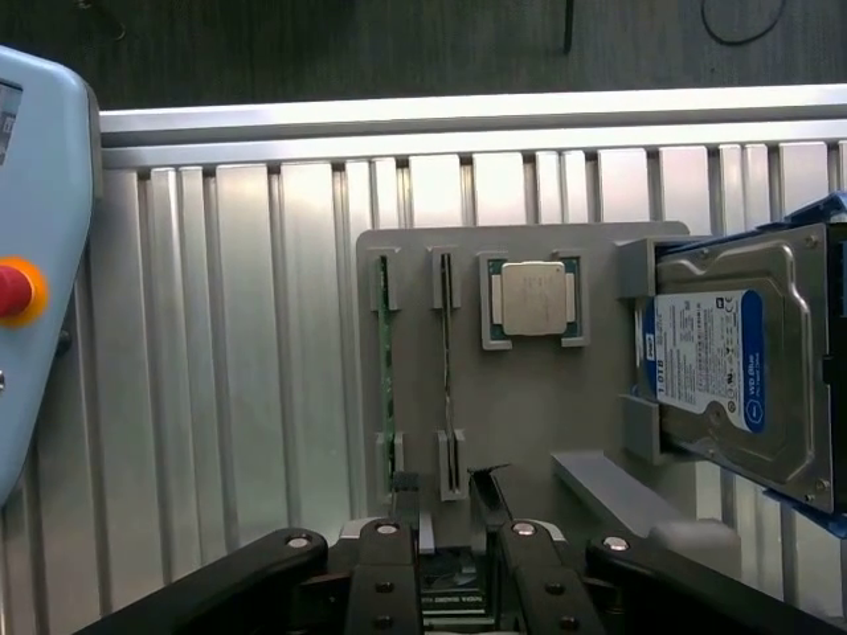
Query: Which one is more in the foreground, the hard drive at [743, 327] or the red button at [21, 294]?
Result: The hard drive.
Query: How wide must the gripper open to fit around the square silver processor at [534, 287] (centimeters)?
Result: 3.8 centimeters.
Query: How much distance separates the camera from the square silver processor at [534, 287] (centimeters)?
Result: 30.6 centimeters.
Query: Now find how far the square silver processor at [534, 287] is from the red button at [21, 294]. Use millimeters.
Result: 275 millimeters.
